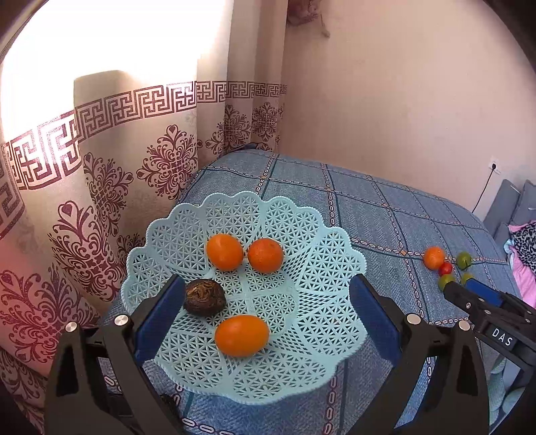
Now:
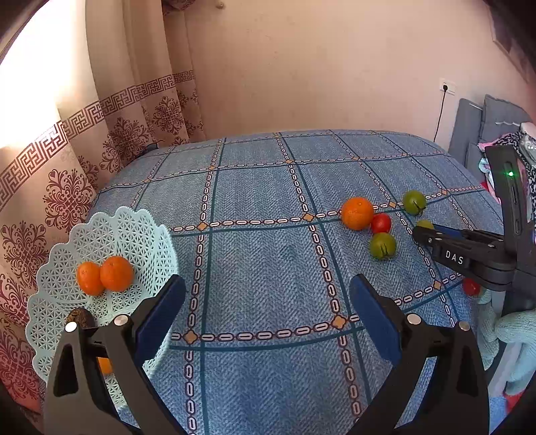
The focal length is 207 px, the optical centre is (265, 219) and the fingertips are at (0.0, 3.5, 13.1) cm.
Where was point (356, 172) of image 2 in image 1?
[429, 228]
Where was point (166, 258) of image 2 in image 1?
[330, 254]
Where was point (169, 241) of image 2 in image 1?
[346, 242]
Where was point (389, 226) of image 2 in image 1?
[450, 271]
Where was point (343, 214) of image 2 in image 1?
[426, 256]
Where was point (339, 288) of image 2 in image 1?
[423, 303]
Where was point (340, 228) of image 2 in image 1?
[422, 265]
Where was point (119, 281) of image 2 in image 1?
[274, 263]
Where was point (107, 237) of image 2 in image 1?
[249, 217]
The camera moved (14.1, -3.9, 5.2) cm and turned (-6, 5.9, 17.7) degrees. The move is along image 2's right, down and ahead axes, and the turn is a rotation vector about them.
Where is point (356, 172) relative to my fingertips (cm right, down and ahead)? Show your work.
Same point in image 1: (429, 228)
Lens distortion: too large to triangulate
Depth by eye ≈ 30.1 cm
Right of the camera ≈ 14.5 cm
Down from the camera ≈ -7.5 cm
From the fingertips = (right, down, depth) − fingertips = (14.5, -7.5, 30.1) − (0.0, 3.5, 13.1) = (14.5, -11.0, 17.0) cm
Would closing now pinch that exact spot? no
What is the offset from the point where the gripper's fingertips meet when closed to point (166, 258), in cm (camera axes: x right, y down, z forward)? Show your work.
Same point in image 1: (330, 254)
Lens distortion: too large to triangulate
Depth by eye ≈ 16.6 cm
Right of the camera ≈ -8.8 cm
Down from the camera ≈ 3.4 cm
From the fingertips = (right, down, depth) − fingertips = (-8.8, 3.4, 16.6) − (0.0, 3.5, 13.1) = (-8.8, -0.1, 3.5) cm
Would closing now pinch that exact spot? no
